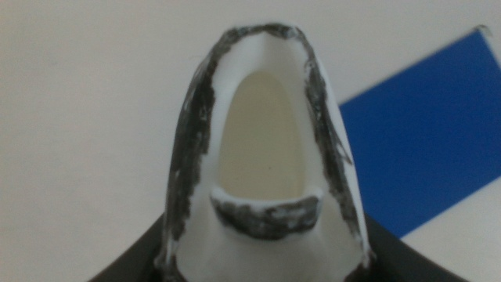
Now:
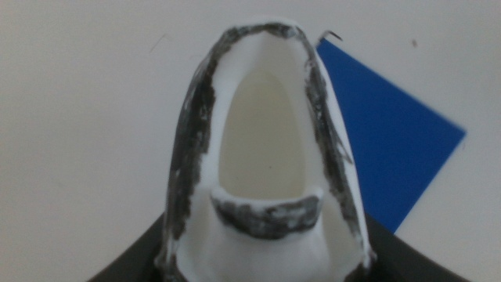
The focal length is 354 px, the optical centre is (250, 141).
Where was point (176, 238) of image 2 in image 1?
on the gripper
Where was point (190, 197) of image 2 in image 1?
on the gripper
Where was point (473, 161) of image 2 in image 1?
out of view
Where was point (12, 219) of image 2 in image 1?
[171, 79]
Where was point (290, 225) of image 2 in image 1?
moved
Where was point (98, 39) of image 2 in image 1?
out of view
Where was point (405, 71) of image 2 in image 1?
out of view
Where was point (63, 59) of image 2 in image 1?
out of view
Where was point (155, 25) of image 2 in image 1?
out of view
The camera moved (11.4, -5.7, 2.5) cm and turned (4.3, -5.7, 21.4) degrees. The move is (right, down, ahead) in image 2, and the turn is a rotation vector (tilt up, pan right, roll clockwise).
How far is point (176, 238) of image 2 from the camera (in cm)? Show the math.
In image 1: it moves with the camera, so can't triangulate
Depth ≈ 10.0 cm
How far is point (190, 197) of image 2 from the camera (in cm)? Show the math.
In image 1: it moves with the camera, so can't triangulate
Depth ≈ 6.6 cm
